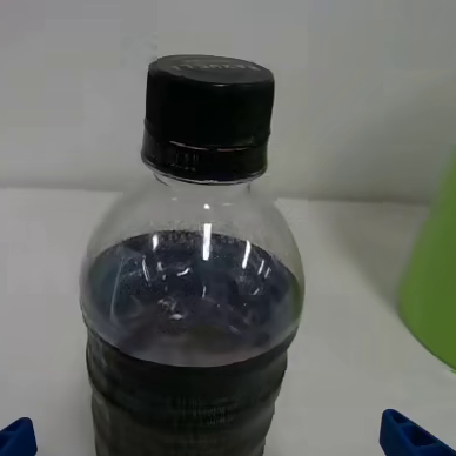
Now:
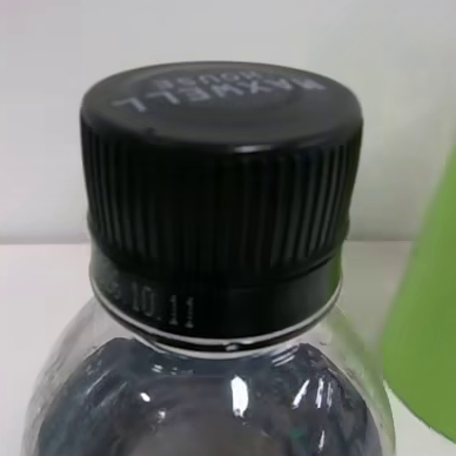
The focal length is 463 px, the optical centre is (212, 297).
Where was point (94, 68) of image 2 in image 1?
[136, 22]
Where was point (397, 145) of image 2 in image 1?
[424, 108]
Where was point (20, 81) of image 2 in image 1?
[68, 33]
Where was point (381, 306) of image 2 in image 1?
[400, 260]
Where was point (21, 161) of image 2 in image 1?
[65, 110]
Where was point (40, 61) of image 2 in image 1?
[87, 14]
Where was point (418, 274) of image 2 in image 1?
[434, 214]
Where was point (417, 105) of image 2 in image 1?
[446, 67]
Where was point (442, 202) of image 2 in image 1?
out of view
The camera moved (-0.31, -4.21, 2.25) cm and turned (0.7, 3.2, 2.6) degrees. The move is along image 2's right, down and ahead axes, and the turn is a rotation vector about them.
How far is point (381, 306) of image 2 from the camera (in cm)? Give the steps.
Same point in image 1: (400, 260)
Lens distortion: small
With the camera's turn undone = (400, 260) rotated by (-0.7, -3.2, -2.6) degrees = (369, 259)
Disparity in y = 259 - 306 = -47 px
Pixels from centre = 259 - 297 = -38 px
Depth = (focal length * move down - pixels from centre * move ahead) / disparity = (463 * (-4.21) - (-38) * 2.25) / (-47) = (-1949.23 - (-85.5)) / (-47) = -1863.73 / (-47) = 39.7 cm
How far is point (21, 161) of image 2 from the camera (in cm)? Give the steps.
Same point in image 1: (65, 110)
Lens distortion: small
With the camera's turn undone = (65, 110) rotated by (-0.7, -3.2, -2.6) degrees = (28, 120)
Disparity in y = 120 - 161 = -41 px
Pixels from centre = 120 - 297 = -177 px
Depth = (focal length * move down - pixels from centre * move ahead) / disparity = (463 * (-4.21) - (-177) * 2.25) / (-41) = (-1949.23 - (-398.25)) / (-41) = -1550.98 / (-41) = 37.8 cm
